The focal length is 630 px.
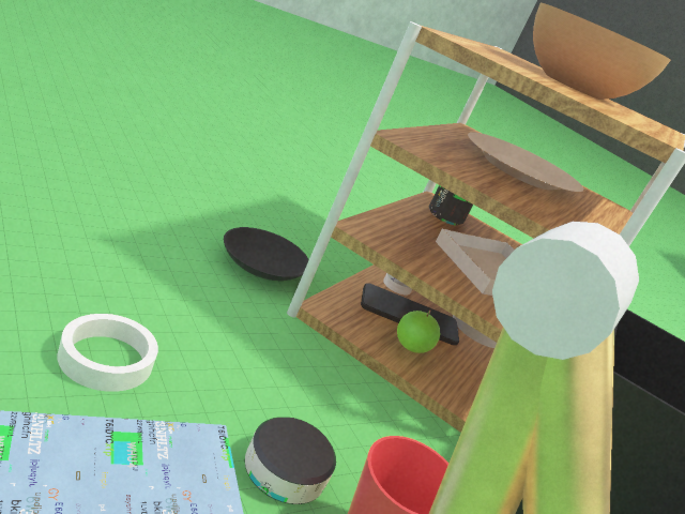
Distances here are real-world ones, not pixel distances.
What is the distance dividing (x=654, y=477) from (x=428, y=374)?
0.320 m

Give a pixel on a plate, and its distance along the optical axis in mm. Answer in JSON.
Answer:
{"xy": [523, 164], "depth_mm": 942}

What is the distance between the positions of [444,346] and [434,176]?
0.302m

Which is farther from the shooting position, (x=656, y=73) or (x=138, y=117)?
(x=138, y=117)

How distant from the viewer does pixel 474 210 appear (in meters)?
1.679

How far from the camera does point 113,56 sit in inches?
63.59

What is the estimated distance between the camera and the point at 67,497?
486 millimetres

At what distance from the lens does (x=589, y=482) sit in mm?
320

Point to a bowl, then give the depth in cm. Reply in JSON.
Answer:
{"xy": [264, 254], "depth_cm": 99.4}

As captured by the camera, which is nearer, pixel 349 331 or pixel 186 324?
pixel 186 324

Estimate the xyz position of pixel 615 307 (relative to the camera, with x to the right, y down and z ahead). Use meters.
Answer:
(0.122, 0.023, 0.282)

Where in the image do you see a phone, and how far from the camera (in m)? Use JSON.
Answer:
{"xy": [401, 305], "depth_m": 0.977}

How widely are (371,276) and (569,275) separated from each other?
75.7 cm

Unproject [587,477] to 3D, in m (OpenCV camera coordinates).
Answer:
(0.123, 0.111, 0.319)

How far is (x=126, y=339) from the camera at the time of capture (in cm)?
69.5

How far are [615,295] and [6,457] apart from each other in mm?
461

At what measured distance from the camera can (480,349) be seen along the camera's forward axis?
0.970 metres

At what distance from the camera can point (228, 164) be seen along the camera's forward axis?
1.277m

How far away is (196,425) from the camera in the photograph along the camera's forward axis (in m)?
0.601

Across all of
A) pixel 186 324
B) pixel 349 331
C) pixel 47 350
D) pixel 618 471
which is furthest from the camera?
pixel 349 331
